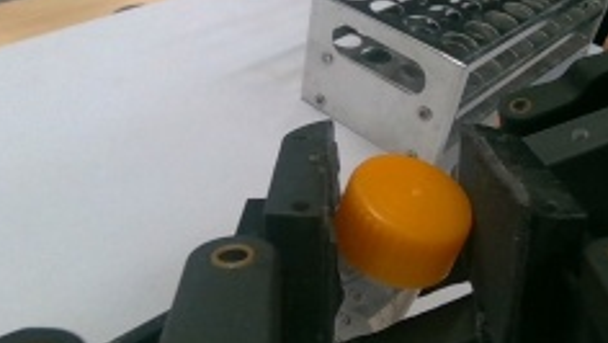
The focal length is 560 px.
How much distance separates the camera from pixel (150, 24)? Report lengths in cm.
Answer: 41.5 cm.
I'd like the distance from the camera to pixel (287, 68). Report lengths in cm.
Answer: 38.8 cm.
What is the Euclidean distance between pixel (6, 230) and pixel (287, 68)? Report lengths in cm.
Answer: 20.3 cm.
